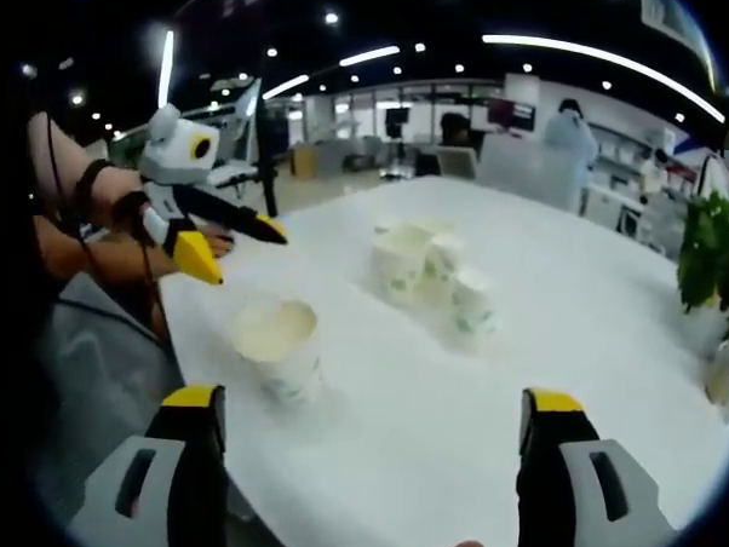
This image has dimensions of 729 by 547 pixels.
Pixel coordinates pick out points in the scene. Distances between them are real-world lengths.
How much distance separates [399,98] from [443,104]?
1019 millimetres

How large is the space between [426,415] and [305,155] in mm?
5365

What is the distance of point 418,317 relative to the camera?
0.323 meters

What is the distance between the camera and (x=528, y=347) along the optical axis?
259mm

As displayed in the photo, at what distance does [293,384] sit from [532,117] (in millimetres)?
3261

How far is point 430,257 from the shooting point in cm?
32.5

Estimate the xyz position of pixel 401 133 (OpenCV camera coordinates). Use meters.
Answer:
(0.673, -2.608, 4.254)

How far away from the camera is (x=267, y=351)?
170mm

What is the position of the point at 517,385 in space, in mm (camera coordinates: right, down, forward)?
(160, 118, 217)

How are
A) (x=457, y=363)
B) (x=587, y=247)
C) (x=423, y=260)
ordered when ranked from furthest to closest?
1. (x=587, y=247)
2. (x=423, y=260)
3. (x=457, y=363)

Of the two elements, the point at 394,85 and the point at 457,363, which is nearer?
the point at 457,363

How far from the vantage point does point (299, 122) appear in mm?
4979

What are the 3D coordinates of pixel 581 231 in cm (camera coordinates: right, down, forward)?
(70.9, -14.1, 61.1)

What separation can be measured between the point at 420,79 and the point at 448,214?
5.519m

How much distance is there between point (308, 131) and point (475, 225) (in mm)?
5663

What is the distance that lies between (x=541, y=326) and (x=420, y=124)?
5741 mm

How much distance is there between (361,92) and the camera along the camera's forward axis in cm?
479.2

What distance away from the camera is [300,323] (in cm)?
19.1

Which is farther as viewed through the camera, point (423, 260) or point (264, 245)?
point (264, 245)

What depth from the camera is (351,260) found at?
0.458 m

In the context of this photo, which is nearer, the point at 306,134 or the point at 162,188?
the point at 162,188

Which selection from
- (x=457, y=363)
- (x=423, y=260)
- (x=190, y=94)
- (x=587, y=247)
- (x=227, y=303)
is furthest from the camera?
(x=190, y=94)

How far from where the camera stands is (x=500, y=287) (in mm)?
371
